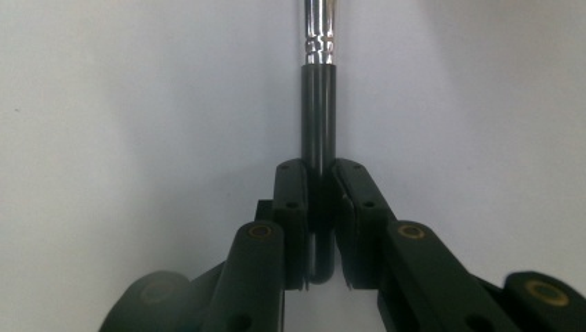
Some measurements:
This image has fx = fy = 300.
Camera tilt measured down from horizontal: 85 degrees
